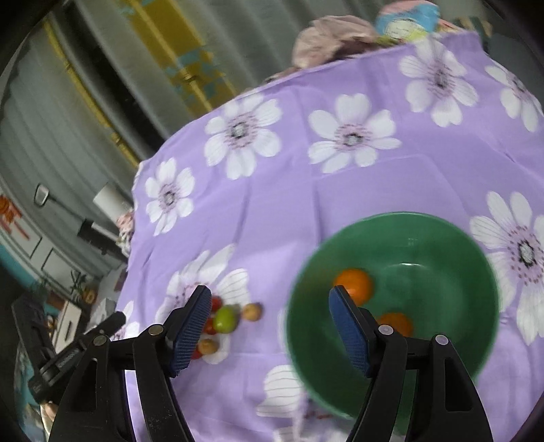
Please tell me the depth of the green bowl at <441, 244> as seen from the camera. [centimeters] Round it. 17 cm from the camera.
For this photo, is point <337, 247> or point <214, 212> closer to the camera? Point <337, 247> is closer to the camera.
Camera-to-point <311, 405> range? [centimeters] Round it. Looks like 15 cm.
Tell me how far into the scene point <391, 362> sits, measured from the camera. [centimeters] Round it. Roughly 5 cm.
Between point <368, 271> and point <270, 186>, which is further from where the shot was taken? Point <270, 186>, by depth.
